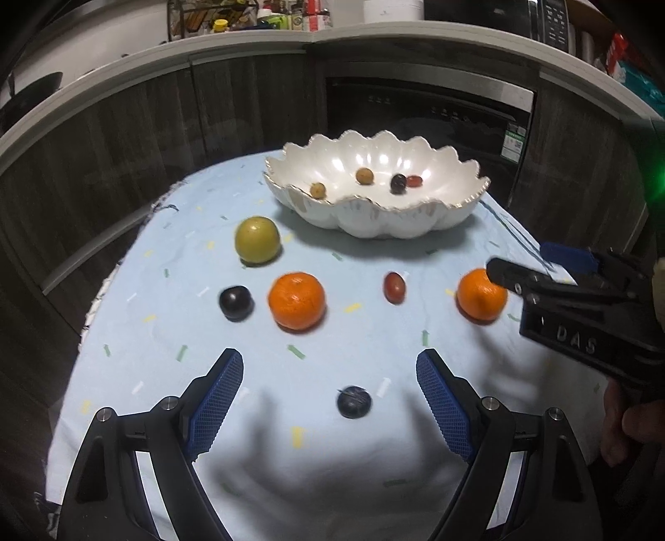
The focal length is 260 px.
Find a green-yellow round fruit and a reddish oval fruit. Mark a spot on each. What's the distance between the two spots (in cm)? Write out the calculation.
Green-yellow round fruit: at (257, 239), depth ≈ 23.6 cm
Reddish oval fruit: at (394, 287), depth ≈ 20.8 cm
Gap in the image plane ≈ 13.1 cm
Depth gap = 23.6 − 20.8 = 2.8 cm
Total distance = √(gap in the image plane² + depth gap²) = √(13.1² + 2.8²) = 13.4 cm
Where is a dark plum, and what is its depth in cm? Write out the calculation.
Position in the image: (236, 303)
Opposite edges: (228, 287), (244, 319)
Span in the image = √((244 − 228)² + (319 − 287)²) = 36 px
Physical span ≈ 2.9 cm
Depth = focal length × physical span / span in the image = 260 × 2.9 / 36 = 20.9 cm
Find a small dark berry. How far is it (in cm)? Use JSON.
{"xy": [353, 400], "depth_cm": 14.5}
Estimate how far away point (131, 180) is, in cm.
44.2
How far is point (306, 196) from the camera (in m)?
0.221
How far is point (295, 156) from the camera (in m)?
0.355
